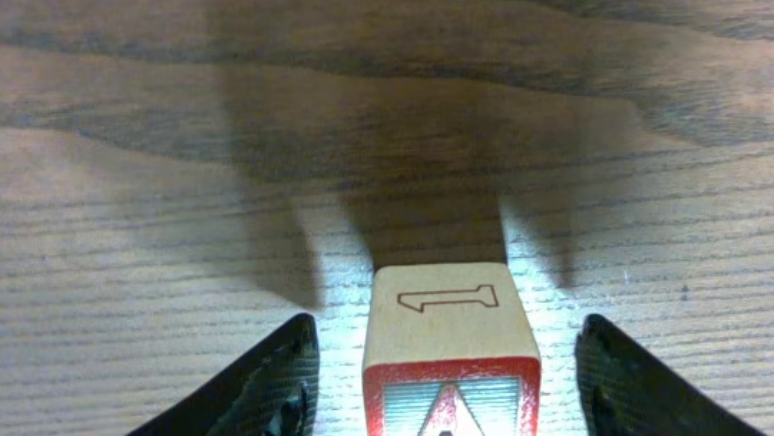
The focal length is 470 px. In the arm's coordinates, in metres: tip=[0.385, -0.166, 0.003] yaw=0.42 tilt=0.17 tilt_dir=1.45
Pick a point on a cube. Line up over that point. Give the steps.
Cube: pixel (450, 354)
Where the gripper would land: (438, 343)
Gap right in the image ≈ 0.000 m
Gap up in the image ≈ 0.011 m (measured in the arm's xy plane; from this camera angle, the point appears below the landing spot)
Image right, in the arm's axes = (cos(yaw), sin(yaw)) = (cos(0.42), sin(0.42)) = (0.913, 0.408)
Image up, in the arm's axes = (-sin(yaw), cos(yaw)) = (-0.408, 0.913)
Move = gap right · image right + gap up · image up = 0.000 · (0.913, 0.408) + 0.011 · (-0.408, 0.913) = (-0.004, 0.010) m
Target = tip + move = (0.385, -0.166) + (-0.004, 0.010) = (0.381, -0.156) m
Distance to move = √((-0.004)² + 0.010²) = 0.011 m
Lined up before the move (within 0.02 m)? 0.011 < 0.02, so yes
